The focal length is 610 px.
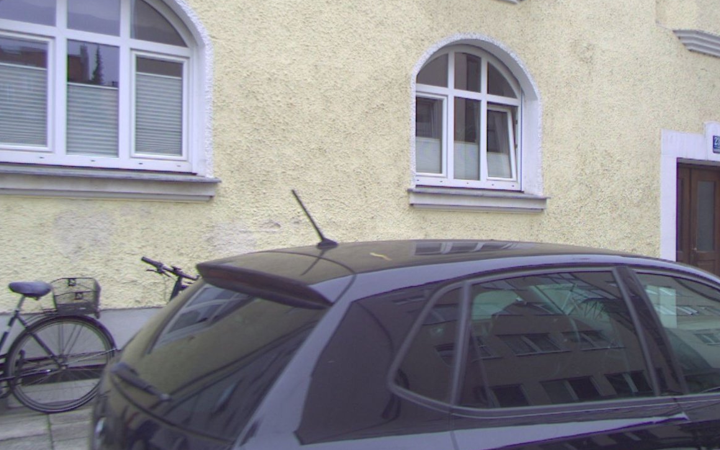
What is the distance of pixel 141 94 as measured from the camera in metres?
5.24

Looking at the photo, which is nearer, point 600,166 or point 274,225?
point 274,225

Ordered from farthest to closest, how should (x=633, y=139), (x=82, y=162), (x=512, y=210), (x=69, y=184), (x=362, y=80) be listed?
(x=633, y=139) > (x=512, y=210) > (x=362, y=80) > (x=82, y=162) > (x=69, y=184)

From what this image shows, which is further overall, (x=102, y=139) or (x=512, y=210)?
(x=512, y=210)

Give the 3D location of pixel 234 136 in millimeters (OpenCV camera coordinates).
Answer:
(-1085, -737, 5347)

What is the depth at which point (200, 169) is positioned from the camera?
5.23 metres

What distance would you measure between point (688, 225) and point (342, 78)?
617 cm

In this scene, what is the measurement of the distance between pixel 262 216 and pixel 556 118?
3.87 metres

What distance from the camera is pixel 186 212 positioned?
5.14 m

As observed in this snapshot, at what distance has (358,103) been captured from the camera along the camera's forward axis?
5.90 m

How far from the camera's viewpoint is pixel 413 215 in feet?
20.5

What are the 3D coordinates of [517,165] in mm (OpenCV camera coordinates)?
(1881, -680, 7240)

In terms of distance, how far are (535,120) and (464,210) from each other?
1460 millimetres

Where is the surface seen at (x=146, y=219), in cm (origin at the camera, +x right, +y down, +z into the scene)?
(-172, -5, 498)

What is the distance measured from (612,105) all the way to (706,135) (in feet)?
6.52

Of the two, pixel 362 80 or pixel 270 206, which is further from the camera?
pixel 362 80

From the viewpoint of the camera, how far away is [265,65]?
18.0 feet

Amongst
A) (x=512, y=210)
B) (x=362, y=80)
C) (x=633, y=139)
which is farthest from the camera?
(x=633, y=139)

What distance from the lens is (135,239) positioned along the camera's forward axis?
4954 millimetres

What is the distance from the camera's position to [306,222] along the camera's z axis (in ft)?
18.6

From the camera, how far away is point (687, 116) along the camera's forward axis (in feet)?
27.9

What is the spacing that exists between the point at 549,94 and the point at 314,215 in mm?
3332

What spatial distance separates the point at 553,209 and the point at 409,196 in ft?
6.87
